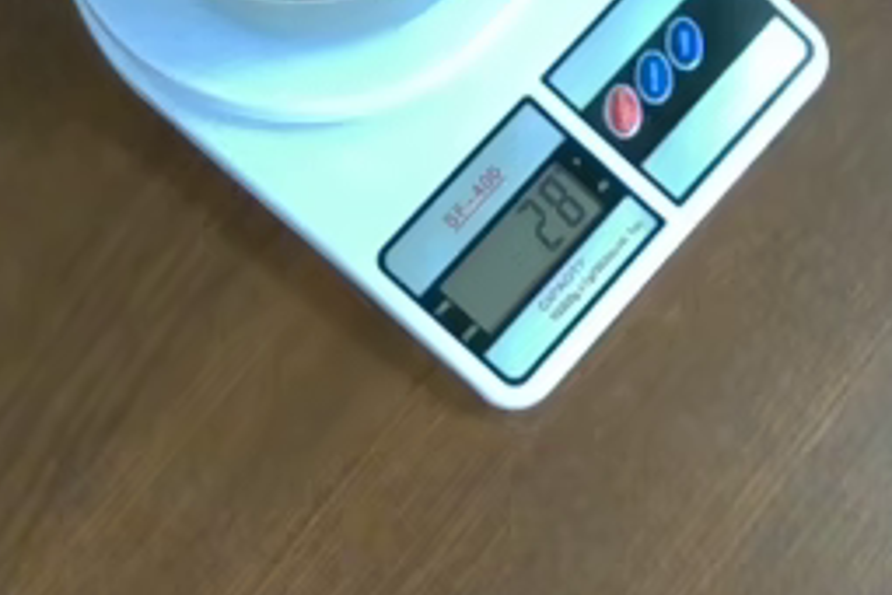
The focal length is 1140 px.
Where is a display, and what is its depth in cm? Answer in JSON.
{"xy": [554, 215], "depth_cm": 33.2}
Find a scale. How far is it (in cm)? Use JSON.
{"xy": [498, 148], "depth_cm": 33.1}
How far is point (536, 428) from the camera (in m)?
0.341
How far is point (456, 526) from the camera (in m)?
0.335
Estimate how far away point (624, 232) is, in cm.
33.5
